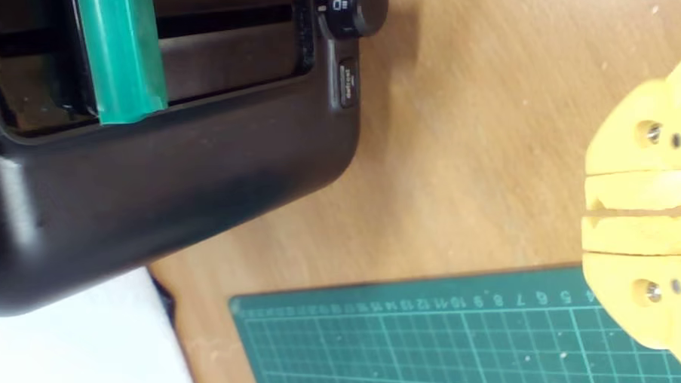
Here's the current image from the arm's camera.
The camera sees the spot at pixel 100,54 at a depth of 8.0 in.
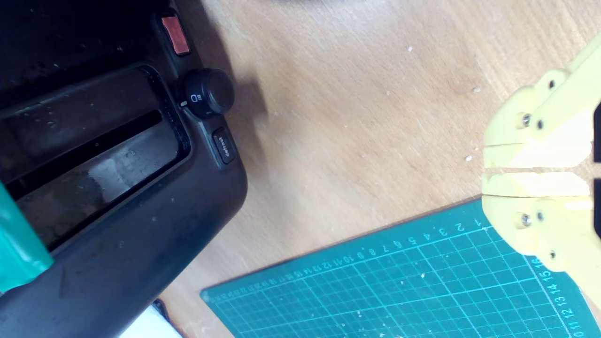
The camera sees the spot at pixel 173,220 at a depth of 9.7 in.
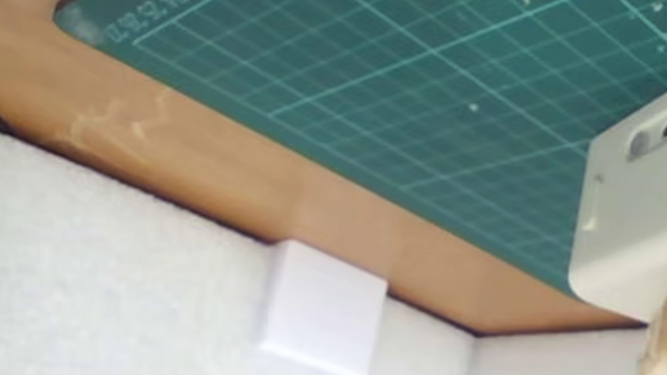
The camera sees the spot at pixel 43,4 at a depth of 15.4 in.
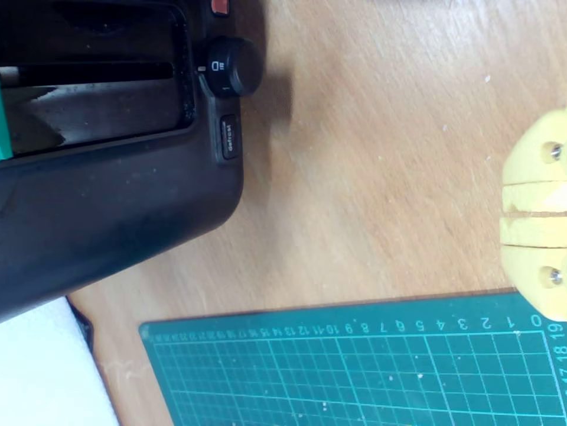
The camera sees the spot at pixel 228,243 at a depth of 16.0 in.
